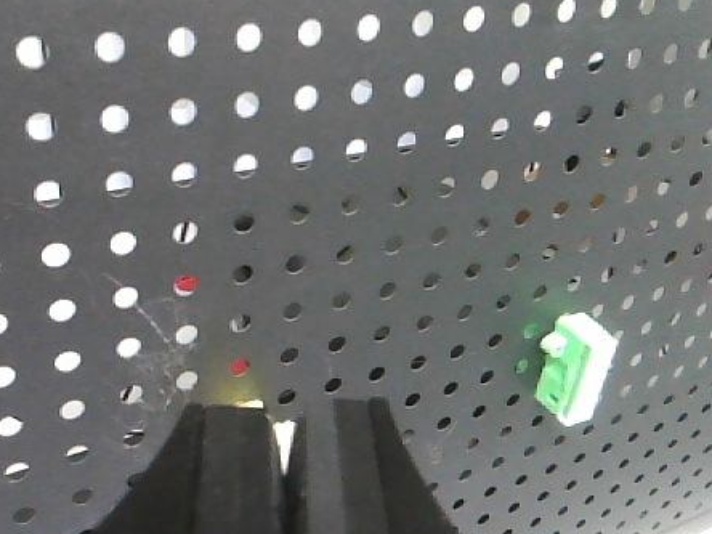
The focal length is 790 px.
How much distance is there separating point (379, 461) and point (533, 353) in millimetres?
205

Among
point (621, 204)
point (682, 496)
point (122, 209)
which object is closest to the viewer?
point (122, 209)

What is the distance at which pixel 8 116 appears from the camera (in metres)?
0.162

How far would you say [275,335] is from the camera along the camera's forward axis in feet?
0.742

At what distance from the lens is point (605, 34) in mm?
234

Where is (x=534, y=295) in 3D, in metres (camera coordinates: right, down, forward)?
(0.061, 0.010, 0.282)

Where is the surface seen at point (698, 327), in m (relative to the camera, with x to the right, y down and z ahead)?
(0.141, 0.025, 0.345)

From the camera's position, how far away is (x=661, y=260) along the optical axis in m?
0.309

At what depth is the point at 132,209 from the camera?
0.186 meters

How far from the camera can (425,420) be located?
0.919 ft

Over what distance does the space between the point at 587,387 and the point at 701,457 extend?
16.5 centimetres

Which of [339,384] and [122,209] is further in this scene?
[339,384]

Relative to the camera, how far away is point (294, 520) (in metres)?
0.086

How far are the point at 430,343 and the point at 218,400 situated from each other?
7.4 centimetres

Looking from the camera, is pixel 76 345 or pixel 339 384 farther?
pixel 339 384

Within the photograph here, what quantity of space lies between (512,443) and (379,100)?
165 millimetres

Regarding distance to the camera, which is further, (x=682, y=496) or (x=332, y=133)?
(x=682, y=496)

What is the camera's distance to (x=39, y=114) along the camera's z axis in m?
0.165

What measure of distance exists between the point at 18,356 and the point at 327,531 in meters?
0.133

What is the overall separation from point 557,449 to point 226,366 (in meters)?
0.169

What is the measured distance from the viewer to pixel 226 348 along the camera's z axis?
8.65 inches

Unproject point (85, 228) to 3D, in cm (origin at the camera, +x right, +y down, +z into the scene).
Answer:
(-6.4, -0.9, 18.2)

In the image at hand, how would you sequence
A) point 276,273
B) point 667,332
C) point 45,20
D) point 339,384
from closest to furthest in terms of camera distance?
point 45,20
point 276,273
point 339,384
point 667,332
